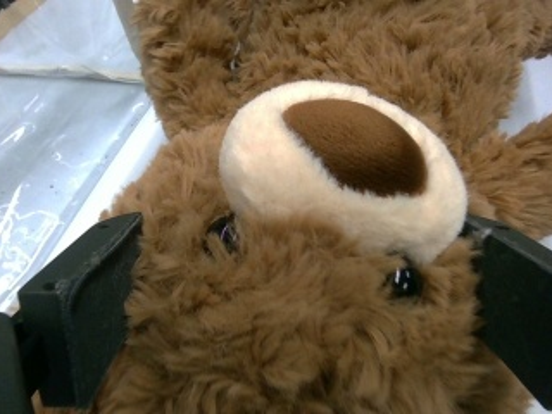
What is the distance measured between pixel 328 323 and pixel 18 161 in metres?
0.278

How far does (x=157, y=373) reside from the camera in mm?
72

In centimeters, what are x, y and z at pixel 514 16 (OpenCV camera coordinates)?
(8.6, -6.9, 13.7)

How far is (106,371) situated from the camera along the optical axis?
0.072 meters

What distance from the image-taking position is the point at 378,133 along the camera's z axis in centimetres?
7.2

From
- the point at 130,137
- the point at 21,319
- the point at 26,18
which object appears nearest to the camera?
the point at 21,319

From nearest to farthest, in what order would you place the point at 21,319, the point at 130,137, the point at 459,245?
the point at 21,319
the point at 459,245
the point at 130,137

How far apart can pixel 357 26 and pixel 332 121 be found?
0.278 ft

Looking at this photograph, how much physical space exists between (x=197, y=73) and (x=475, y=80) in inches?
3.99

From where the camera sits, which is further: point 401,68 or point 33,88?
point 33,88

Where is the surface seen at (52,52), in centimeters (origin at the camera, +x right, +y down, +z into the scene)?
(-20.7, -14.3, 33.7)

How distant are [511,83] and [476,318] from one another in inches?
3.67

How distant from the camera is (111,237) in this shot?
7.5 centimetres

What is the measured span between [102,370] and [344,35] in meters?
0.130

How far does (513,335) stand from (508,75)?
0.100 metres

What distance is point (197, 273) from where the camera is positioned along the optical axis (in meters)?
0.075

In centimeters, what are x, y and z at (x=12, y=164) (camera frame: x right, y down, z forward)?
(-18.8, -3.0, 25.9)

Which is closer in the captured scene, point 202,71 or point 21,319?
point 21,319

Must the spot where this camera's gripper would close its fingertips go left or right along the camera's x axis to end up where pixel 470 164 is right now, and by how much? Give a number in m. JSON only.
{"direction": "right", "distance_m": 0.052}

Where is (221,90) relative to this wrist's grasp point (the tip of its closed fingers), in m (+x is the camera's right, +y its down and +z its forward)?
(-0.027, -0.053, 0.031)

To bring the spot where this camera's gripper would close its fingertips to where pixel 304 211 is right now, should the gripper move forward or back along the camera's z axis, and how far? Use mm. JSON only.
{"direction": "back", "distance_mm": 43}

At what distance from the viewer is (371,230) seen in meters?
0.070

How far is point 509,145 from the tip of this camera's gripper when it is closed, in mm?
70

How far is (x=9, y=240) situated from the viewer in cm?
22.1

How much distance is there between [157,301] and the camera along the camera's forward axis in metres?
0.075

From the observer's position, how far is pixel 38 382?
2.35 inches

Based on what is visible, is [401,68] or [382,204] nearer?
[382,204]
